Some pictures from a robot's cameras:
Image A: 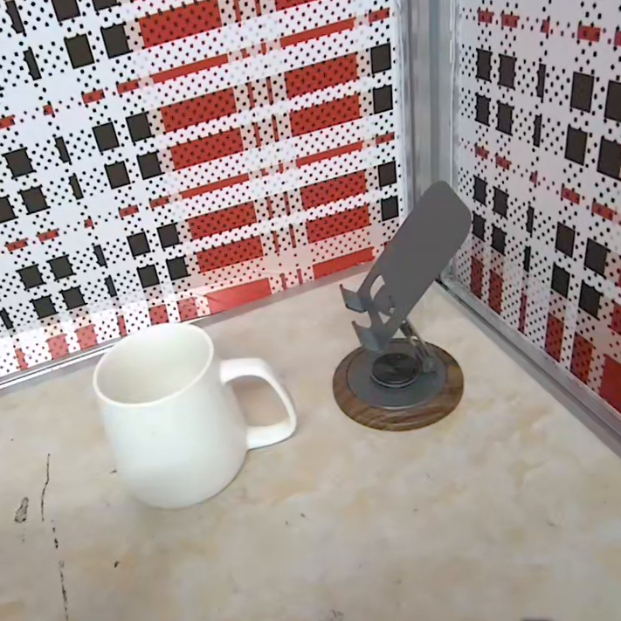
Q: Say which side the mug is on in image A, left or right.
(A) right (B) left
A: (B) left
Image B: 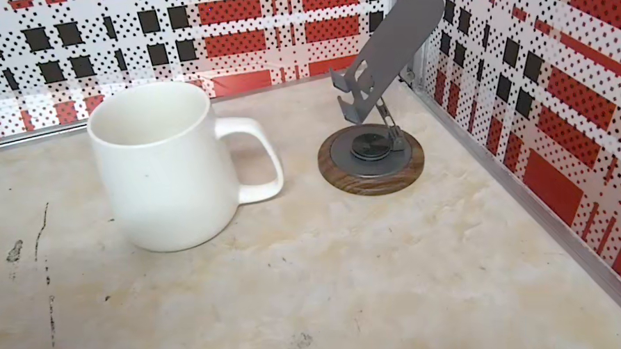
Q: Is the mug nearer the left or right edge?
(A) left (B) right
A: (A) left
